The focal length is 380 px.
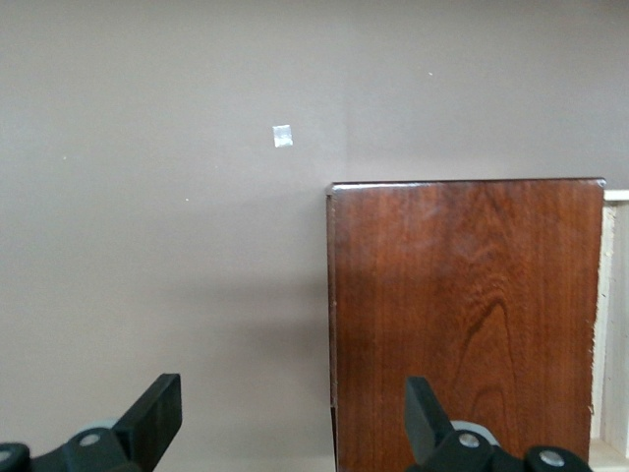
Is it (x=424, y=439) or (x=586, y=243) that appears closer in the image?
(x=424, y=439)

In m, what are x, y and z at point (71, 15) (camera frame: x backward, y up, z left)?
(-0.520, 0.310, 0.339)

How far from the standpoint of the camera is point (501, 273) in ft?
1.18

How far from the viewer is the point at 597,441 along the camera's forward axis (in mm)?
477

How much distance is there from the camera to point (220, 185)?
1.809 feet

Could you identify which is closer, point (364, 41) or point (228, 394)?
point (364, 41)

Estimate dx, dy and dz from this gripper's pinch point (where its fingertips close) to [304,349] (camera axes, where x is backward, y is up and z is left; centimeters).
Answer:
(-41.8, -10.5, 1.0)

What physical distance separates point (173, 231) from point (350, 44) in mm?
368

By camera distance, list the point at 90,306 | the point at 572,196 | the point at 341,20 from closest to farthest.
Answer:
the point at 572,196 < the point at 341,20 < the point at 90,306

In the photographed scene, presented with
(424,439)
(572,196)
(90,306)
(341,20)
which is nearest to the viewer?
(424,439)

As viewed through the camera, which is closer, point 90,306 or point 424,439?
point 424,439

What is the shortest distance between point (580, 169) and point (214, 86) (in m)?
0.55

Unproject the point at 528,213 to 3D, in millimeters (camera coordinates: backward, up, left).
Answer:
(-355, 25, -198)

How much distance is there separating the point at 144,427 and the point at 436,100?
0.55 meters

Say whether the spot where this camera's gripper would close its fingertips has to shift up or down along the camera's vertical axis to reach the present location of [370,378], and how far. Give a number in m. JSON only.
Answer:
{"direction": "down", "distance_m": 0.071}

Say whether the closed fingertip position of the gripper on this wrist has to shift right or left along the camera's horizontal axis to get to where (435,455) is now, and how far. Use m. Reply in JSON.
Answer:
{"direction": "right", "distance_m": 0.041}

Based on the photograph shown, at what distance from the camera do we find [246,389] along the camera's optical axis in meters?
0.59

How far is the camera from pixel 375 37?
0.53m

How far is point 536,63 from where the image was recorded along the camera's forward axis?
54.2 centimetres

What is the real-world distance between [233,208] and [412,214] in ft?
0.96

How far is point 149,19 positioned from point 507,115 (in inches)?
20.65

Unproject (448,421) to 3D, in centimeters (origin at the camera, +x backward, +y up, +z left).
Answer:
(-11.6, -5.5, -4.0)

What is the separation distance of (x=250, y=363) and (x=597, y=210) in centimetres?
48.3

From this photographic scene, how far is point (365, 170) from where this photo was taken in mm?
554

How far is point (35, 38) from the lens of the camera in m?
0.52

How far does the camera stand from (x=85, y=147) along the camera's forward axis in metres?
0.54

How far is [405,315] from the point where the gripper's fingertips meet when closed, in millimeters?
220
